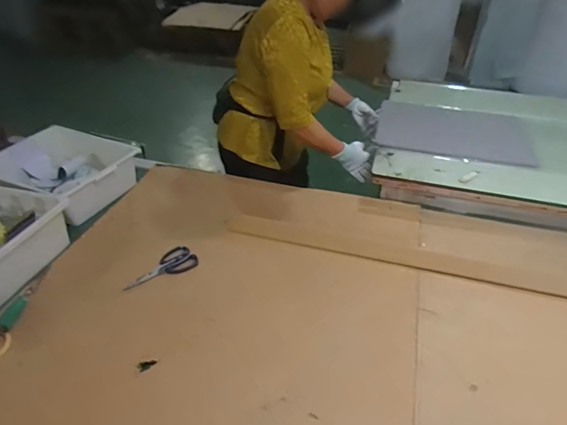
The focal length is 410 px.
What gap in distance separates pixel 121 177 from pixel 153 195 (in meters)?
0.108

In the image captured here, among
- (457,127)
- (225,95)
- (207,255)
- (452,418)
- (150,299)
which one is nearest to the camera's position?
(452,418)

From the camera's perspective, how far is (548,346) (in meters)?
0.798

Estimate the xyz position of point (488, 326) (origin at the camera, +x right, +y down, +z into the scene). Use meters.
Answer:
(0.429, 0.239, 0.840)

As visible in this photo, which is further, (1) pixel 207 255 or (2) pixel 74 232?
(2) pixel 74 232

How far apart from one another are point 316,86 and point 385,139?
0.464m

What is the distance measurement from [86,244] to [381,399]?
82.1 cm

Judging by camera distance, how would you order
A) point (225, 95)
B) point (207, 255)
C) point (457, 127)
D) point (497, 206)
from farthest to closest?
point (457, 127), point (225, 95), point (497, 206), point (207, 255)

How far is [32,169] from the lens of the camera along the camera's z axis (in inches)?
53.24

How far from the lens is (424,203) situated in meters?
1.172

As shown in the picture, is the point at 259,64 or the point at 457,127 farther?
the point at 457,127

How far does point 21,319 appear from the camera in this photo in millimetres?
873

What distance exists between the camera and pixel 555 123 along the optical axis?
164.9cm

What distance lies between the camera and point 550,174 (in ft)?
3.758

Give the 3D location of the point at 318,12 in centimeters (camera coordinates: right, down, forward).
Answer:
(10.7, -60.2, 122.3)

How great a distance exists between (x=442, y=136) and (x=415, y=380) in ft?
3.692

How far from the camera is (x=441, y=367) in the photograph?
30.51 inches

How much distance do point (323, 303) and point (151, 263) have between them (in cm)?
42.8

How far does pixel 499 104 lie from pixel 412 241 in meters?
1.126

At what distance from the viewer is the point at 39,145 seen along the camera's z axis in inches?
54.64

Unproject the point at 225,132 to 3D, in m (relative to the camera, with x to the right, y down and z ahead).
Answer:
(-0.199, -0.276, 1.418)

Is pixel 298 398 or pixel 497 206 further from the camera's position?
pixel 497 206

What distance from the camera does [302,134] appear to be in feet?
4.205
